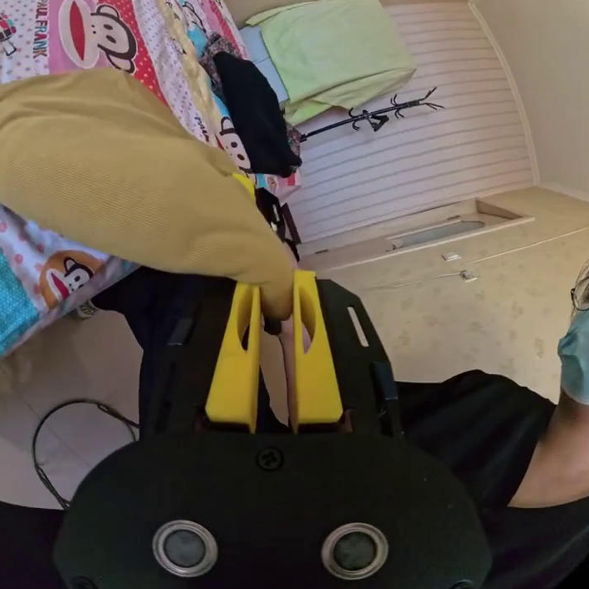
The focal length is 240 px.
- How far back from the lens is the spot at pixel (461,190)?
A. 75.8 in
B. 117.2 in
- A. 75.8 in
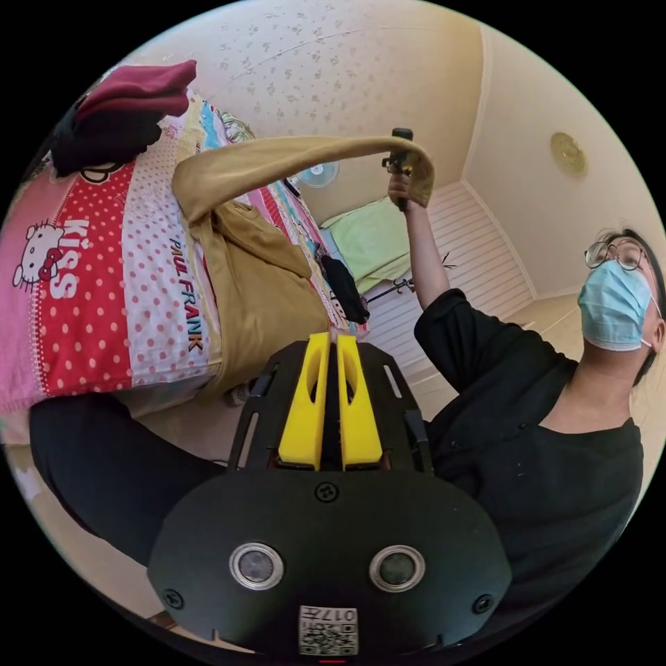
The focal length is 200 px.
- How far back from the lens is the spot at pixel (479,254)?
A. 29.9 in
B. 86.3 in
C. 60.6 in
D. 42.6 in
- B. 86.3 in
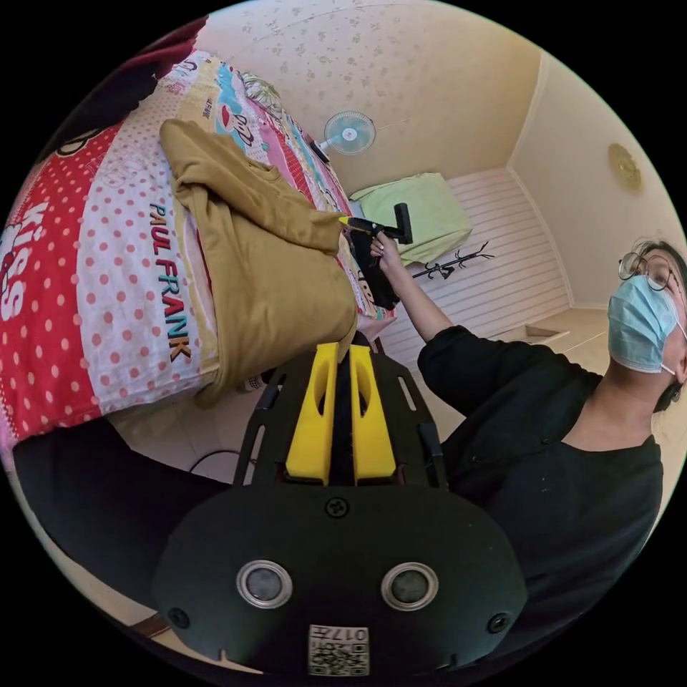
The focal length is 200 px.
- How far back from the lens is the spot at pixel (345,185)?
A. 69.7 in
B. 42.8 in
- A. 69.7 in
